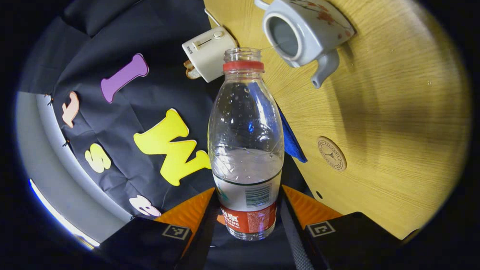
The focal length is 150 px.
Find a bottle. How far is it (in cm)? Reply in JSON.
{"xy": [246, 141], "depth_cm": 9.5}
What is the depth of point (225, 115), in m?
0.097
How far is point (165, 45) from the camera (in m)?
0.499
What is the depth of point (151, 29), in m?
0.476
